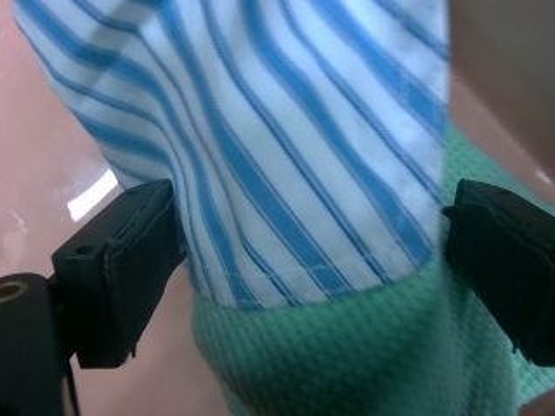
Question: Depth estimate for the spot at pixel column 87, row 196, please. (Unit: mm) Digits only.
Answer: 126

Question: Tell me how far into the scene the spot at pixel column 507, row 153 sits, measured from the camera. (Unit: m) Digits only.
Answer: 0.107

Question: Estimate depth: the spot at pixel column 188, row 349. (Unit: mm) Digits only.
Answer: 124

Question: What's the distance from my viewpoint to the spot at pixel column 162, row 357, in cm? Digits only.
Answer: 12.8

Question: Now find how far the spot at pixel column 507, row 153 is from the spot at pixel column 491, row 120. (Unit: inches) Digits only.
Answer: 0.5

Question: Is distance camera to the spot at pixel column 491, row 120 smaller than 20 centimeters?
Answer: Yep

